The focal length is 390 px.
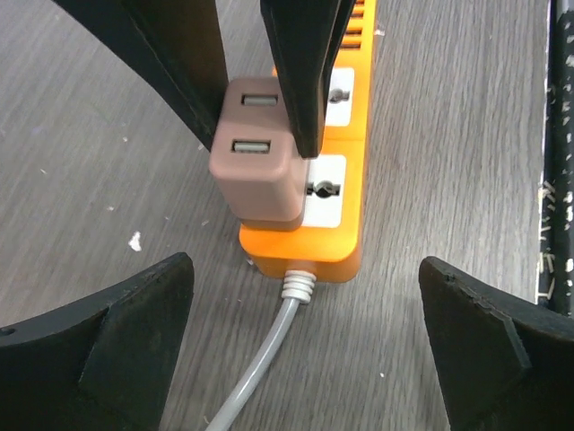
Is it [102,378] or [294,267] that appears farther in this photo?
[294,267]

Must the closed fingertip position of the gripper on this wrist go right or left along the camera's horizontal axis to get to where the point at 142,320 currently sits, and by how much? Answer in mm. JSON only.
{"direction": "left", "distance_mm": 47}

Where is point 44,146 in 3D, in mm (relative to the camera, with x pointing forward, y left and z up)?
(244, 147, 42)

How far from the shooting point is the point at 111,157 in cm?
23.1

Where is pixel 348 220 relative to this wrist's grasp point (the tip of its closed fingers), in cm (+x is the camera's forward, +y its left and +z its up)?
(0.1, -1.6, 1.7)

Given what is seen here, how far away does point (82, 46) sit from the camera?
10.89 inches

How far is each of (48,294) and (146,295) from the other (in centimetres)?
12.4

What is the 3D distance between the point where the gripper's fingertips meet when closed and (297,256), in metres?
0.005

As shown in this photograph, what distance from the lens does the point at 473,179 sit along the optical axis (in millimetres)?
183

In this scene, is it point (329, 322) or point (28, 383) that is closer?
point (28, 383)

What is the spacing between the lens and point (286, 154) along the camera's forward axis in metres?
0.119

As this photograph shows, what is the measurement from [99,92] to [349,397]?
9.17 inches

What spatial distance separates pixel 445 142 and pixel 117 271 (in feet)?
0.585

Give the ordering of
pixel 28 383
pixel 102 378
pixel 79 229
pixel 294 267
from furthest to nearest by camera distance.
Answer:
pixel 79 229
pixel 294 267
pixel 102 378
pixel 28 383

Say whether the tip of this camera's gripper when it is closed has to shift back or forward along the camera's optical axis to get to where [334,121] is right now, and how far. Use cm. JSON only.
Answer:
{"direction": "forward", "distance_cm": 2.1}

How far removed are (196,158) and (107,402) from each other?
0.150 metres

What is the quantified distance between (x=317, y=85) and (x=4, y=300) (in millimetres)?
198

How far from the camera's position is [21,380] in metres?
0.064

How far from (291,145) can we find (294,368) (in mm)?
97

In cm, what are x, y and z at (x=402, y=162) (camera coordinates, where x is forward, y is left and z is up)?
(19.4, -5.9, 2.7)

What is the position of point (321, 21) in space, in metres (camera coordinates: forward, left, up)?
(0.083, -0.008, 0.042)

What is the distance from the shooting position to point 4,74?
0.279 metres

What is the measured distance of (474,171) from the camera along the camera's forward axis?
0.185 meters

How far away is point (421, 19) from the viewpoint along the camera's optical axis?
23.2 cm

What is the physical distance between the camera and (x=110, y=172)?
226 millimetres

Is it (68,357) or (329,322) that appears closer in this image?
(68,357)

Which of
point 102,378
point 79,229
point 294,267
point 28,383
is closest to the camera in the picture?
point 28,383
